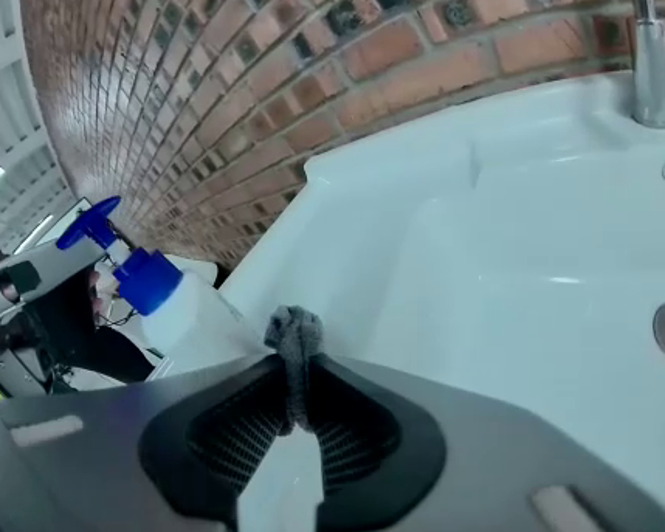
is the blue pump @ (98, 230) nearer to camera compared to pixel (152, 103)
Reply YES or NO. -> YES
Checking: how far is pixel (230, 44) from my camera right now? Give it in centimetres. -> 27 centimetres
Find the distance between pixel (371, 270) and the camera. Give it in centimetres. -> 25 centimetres
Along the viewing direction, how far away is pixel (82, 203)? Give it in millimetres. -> 1815 millimetres
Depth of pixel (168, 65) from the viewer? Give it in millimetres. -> 332 millimetres
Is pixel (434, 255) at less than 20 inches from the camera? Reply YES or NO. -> YES
